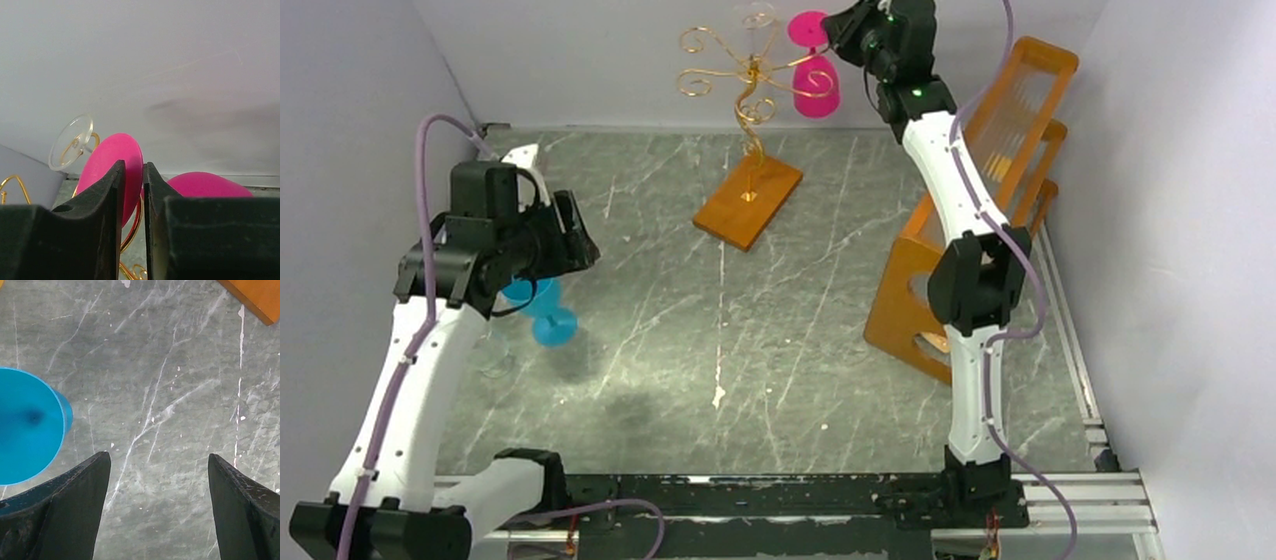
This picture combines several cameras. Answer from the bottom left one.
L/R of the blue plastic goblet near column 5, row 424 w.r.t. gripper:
Left
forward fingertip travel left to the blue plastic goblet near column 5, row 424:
8.5 cm
